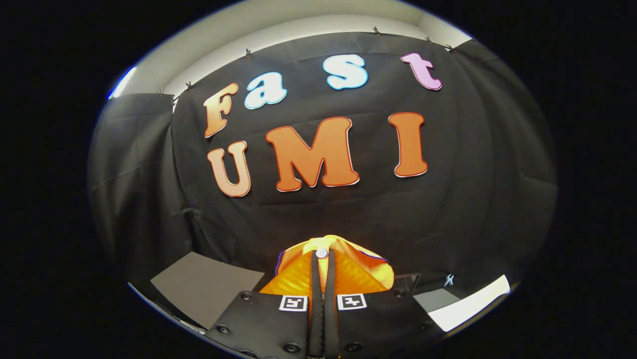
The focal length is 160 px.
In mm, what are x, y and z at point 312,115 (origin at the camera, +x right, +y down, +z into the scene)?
(-43, -325, 629)

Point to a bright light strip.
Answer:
[122,82]

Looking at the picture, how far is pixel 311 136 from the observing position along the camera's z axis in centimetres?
64.8

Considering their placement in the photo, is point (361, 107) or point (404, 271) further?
point (404, 271)

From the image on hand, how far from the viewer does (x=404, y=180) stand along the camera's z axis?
0.64 m

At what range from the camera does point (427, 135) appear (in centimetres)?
57.9

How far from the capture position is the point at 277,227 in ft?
2.60

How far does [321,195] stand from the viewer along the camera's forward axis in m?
0.71

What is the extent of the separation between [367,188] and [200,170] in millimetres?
983

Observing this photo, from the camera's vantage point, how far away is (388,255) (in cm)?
75.2

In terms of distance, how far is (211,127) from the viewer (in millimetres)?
714

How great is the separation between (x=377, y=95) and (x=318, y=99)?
0.26m

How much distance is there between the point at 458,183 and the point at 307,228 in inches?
32.78

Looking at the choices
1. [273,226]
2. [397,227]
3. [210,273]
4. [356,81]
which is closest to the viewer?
[210,273]

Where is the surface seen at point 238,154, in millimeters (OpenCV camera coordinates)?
(-431, -165, 722)

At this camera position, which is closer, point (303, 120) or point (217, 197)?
point (303, 120)

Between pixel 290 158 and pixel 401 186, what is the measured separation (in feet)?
1.68

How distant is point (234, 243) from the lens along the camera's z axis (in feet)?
2.97
